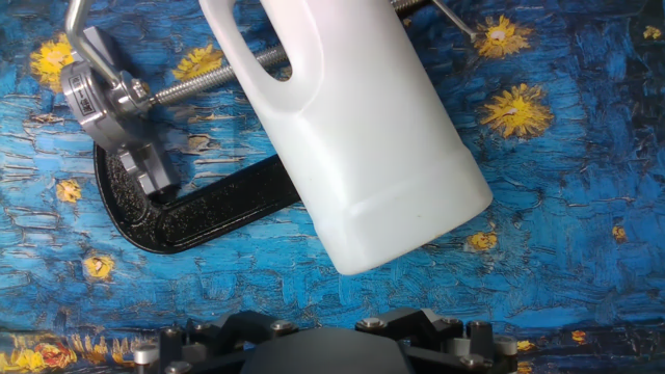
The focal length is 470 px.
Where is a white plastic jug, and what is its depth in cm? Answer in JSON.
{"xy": [377, 159], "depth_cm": 31.2}
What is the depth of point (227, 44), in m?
0.349
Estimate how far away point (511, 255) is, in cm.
42.2
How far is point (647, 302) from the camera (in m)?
0.424
